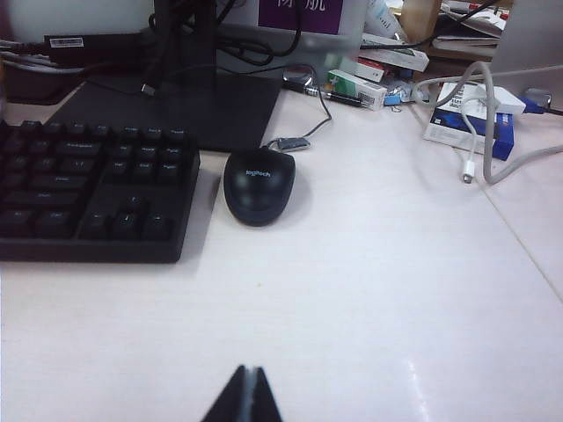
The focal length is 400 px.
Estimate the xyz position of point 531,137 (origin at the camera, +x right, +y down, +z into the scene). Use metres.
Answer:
(0.318, -0.098, 0.527)

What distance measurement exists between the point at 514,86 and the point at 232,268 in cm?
55.4

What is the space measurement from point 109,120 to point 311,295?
0.305 metres

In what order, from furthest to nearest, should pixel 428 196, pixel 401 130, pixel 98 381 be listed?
pixel 401 130 > pixel 428 196 > pixel 98 381

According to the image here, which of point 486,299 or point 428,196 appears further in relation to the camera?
point 428,196

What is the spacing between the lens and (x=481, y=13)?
24.93 inches

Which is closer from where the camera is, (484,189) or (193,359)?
(193,359)

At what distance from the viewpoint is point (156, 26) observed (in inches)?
19.02

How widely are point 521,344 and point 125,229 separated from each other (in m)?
0.269

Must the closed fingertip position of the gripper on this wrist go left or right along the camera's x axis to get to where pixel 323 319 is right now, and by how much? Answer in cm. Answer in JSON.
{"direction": "right", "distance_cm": 3.1}

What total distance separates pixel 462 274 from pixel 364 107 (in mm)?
316

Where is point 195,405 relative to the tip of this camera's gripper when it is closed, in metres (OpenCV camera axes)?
(-0.039, 0.063, 0.113)

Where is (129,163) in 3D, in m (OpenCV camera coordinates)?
(-0.126, -0.039, 0.318)

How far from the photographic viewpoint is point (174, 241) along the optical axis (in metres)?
0.274

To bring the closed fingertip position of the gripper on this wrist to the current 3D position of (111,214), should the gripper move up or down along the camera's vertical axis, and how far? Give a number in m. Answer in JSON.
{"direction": "up", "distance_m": 0.037}

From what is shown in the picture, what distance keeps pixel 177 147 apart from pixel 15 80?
319 millimetres

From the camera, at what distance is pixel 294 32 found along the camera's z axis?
542 millimetres

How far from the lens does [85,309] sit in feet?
0.816

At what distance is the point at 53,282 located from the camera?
0.863 ft

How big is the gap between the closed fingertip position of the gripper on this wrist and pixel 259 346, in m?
0.150

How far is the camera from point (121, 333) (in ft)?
0.780

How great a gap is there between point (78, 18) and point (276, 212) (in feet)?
1.419

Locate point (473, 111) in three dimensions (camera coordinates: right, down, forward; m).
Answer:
(0.237, -0.130, 0.516)

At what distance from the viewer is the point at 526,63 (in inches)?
23.26

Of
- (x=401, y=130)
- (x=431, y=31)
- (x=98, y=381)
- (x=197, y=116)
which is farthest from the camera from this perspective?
(x=431, y=31)

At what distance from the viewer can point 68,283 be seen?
26.4 cm

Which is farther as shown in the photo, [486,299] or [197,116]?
[197,116]
